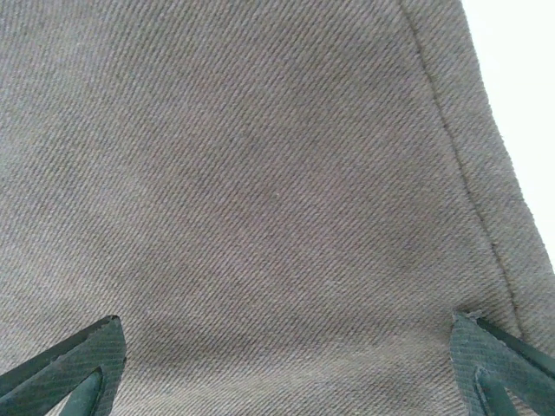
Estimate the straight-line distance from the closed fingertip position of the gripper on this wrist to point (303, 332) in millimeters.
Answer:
15

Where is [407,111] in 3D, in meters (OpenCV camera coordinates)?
(0.033, -0.025, 0.089)

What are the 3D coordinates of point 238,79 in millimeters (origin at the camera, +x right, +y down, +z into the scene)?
(-11, -34, 90)

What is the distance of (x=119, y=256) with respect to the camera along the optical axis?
0.107m

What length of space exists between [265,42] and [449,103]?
0.164ft

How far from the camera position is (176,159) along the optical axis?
9.8 centimetres

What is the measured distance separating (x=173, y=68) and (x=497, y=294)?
112 mm

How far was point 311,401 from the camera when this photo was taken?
4.51 inches

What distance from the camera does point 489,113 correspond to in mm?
87

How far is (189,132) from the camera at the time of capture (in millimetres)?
95

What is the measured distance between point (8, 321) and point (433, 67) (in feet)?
0.516

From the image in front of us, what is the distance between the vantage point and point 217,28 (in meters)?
0.088

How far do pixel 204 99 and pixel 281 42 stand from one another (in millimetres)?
25

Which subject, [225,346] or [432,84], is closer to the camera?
[432,84]

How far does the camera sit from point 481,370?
81 millimetres

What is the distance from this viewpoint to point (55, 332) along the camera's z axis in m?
0.117

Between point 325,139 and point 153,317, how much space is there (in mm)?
79

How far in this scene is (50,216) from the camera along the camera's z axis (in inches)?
4.17

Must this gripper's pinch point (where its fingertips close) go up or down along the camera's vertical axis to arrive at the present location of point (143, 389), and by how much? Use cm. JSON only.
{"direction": "down", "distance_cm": 3.0}

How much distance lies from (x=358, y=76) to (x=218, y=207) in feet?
0.172

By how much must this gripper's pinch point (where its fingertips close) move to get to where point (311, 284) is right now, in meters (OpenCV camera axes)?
(0.007, -0.012, 0.009)

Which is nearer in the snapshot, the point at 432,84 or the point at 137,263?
the point at 432,84

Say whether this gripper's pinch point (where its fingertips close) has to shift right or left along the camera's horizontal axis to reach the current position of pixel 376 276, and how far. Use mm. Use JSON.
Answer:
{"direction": "right", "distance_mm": 27}

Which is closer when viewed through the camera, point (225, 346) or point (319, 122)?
point (319, 122)

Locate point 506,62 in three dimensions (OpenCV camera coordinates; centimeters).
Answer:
(5.6, -3.7, 8.4)
